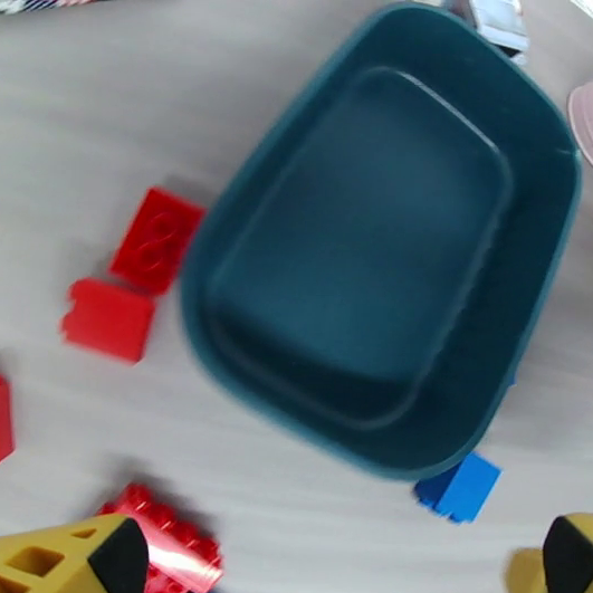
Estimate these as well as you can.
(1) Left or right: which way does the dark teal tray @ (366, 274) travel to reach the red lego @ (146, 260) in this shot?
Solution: left
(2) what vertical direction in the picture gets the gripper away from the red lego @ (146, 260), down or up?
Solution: down
